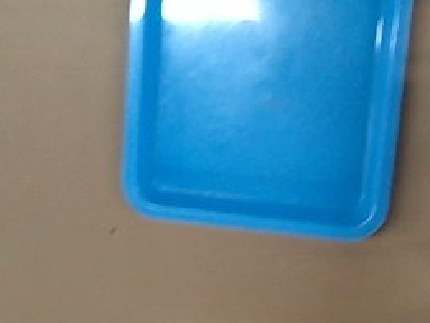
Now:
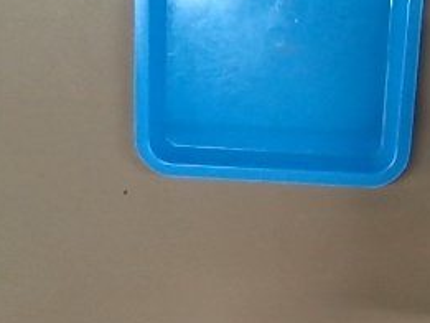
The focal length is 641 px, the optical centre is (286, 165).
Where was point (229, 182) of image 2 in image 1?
[213, 226]
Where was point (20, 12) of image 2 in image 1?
[23, 55]
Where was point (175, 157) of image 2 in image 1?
[161, 200]
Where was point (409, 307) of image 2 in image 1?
out of view
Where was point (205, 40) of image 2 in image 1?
[195, 90]
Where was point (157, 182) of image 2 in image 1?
[143, 223]
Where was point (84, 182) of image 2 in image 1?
[74, 219]
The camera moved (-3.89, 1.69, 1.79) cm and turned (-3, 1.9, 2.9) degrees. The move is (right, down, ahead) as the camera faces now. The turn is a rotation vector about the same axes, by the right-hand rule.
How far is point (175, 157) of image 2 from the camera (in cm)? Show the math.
Same point in image 1: (161, 200)
Lens distortion: small
Corrected for the turn = (161, 200) rotated by (3, -1.9, -2.9) degrees = (140, 173)
Shift in x = 140 - 175 = -35 px
Pixels from centre = 140 - 286 = -146 px
Depth = (focal length × move right - pixels from centre × move ahead) / shift = (641 × (-3.89) - (-146) × 1.79) / (-35) = (-2493.49 - (-261.34)) / (-35) = -2232.15 / (-35) = 63.8 cm
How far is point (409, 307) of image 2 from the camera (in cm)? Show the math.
Same point in image 1: out of view, so can't triangulate
Estimated depth ≈ 67.1 cm
